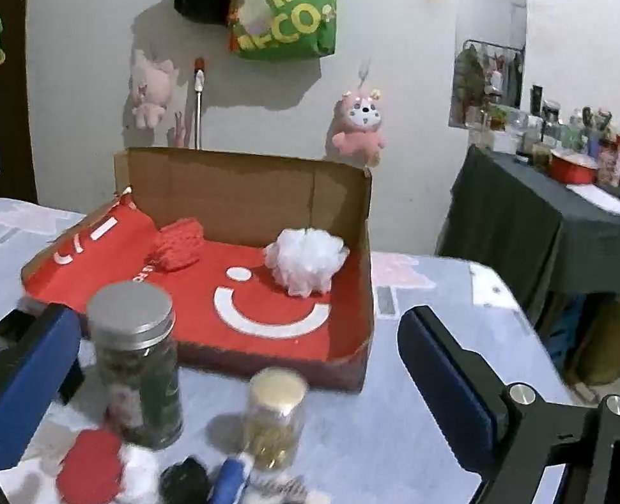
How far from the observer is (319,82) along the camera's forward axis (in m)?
1.274

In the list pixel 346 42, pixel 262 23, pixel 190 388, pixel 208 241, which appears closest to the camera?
pixel 190 388

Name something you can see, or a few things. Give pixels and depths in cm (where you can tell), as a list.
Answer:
- gold lid (278, 387): 25.0 cm
- black soft ball (184, 487): 21.2 cm
- open cardboard box (358, 230)
- silver lid (131, 309): 22.4 cm
- white mesh puff (305, 260)

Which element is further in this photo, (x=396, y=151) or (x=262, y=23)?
(x=396, y=151)

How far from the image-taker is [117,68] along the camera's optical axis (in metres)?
1.262

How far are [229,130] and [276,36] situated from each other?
0.430 metres

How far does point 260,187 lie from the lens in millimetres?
534

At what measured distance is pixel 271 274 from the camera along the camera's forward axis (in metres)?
0.516

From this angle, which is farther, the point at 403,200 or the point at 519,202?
the point at 403,200

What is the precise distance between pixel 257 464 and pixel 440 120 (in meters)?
1.316

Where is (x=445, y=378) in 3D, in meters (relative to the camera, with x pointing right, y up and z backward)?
(0.034, -0.031, -0.089)

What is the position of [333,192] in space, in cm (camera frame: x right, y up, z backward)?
(3.2, 7.9, -52.8)

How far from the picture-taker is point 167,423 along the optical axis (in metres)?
0.258

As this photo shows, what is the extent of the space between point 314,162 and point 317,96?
2.917 ft

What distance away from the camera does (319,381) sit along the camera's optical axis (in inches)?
13.33

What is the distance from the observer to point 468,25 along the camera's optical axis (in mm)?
1147

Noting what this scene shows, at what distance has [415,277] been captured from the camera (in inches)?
21.33

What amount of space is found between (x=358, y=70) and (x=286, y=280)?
3.392ft
